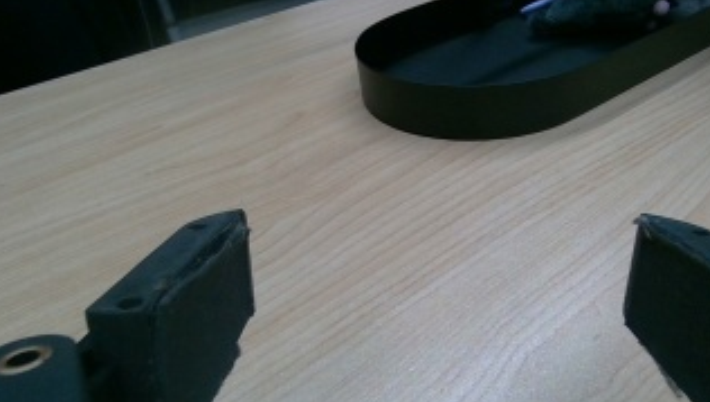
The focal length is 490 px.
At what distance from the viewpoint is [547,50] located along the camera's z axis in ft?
1.101

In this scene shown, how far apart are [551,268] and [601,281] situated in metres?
0.018

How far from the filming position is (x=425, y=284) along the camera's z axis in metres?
0.181

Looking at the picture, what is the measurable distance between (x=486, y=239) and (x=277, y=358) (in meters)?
0.093

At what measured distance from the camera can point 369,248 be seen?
0.663 ft

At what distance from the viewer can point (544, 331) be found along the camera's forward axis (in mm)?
155

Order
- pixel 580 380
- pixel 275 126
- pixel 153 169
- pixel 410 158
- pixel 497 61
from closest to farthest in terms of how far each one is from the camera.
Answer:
pixel 580 380 < pixel 410 158 < pixel 153 169 < pixel 275 126 < pixel 497 61

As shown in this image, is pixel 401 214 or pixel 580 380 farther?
pixel 401 214

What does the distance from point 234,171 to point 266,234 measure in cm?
6.3

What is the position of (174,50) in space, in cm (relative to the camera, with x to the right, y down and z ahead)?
(-16.5, -13.8, 46.2)

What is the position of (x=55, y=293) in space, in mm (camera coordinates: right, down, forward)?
(-125, 39, 211)

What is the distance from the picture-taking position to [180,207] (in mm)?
250

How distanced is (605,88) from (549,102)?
0.043 metres

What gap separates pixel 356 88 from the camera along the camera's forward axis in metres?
0.335

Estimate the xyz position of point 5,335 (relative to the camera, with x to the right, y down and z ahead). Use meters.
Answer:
(-0.134, 0.052, 0.195)

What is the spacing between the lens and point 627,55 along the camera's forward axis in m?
0.260

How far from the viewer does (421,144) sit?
0.262 metres

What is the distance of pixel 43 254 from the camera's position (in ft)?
0.771

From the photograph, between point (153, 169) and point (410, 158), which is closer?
point (410, 158)

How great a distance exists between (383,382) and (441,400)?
0.063 feet

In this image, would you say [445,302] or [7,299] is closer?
[445,302]

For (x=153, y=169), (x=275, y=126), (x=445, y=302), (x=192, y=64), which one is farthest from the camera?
(x=192, y=64)

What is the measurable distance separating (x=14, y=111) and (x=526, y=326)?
41.2 cm
